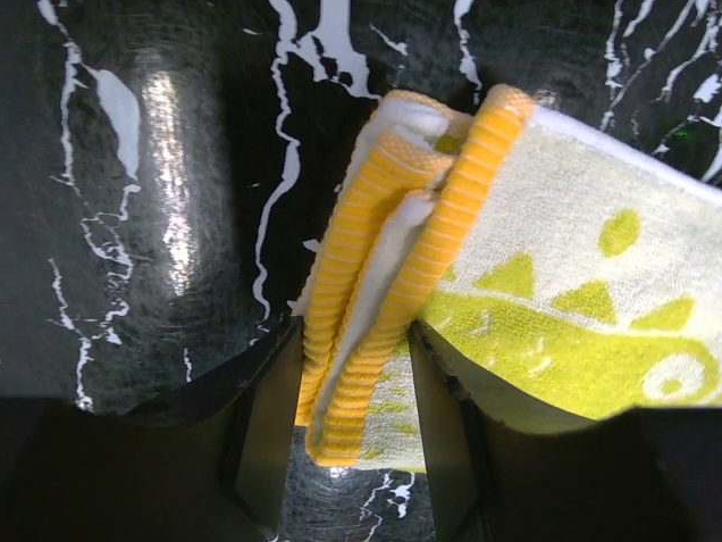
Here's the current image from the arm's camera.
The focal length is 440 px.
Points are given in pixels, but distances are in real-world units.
straight-line distance the spot at pixel (186, 339) to the spot at pixel (593, 65) = 15.1 cm
proximity winner the spot at pixel (593, 65) vs the spot at pixel (186, 339) = the spot at pixel (593, 65)
the spot at pixel (304, 92) depth estimate = 11.7 cm
nearest pick (the spot at pixel (669, 374), the spot at pixel (177, 326)) = the spot at pixel (177, 326)
